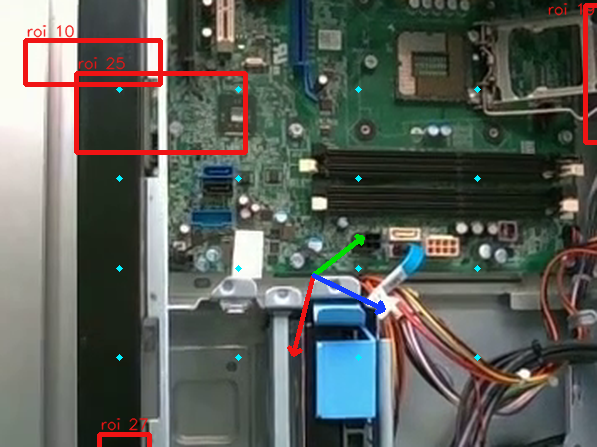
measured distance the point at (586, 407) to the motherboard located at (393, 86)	0.20 metres
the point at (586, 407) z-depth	0.33 metres
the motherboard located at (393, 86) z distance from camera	0.38 metres
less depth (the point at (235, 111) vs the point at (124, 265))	the point at (124, 265)
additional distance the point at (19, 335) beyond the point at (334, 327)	0.14 metres
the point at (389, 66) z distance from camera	0.39 metres
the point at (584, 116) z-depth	0.38 metres
